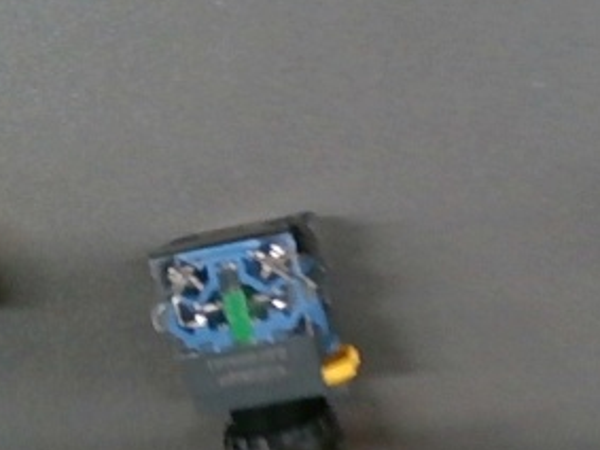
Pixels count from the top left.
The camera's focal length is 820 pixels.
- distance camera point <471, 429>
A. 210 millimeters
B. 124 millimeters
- A.
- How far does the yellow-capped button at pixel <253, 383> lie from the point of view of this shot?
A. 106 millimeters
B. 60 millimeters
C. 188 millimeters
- C.
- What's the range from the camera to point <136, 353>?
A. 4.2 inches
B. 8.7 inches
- B.
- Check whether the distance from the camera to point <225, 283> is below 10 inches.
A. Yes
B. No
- A.
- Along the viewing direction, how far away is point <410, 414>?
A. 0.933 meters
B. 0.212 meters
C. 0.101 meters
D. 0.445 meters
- B.
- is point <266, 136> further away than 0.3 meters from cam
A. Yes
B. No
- B.
